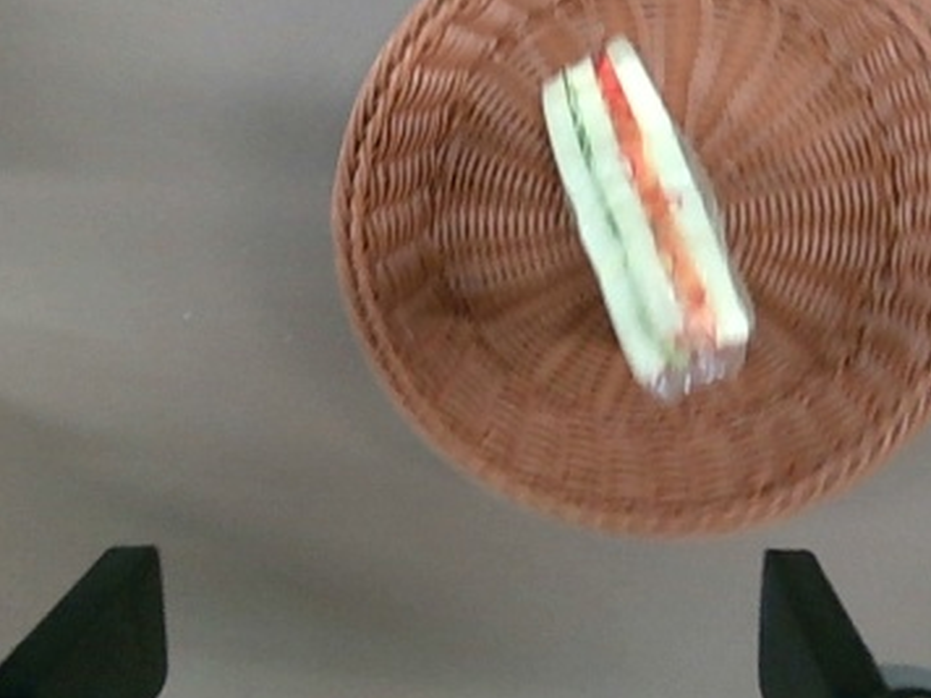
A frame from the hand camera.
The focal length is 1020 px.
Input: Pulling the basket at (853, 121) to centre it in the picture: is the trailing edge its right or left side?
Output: Right.
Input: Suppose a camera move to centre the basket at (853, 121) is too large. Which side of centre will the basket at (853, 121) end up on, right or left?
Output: Left.
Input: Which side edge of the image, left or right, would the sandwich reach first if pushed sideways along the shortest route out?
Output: Right.
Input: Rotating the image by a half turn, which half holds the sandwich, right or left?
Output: Left.
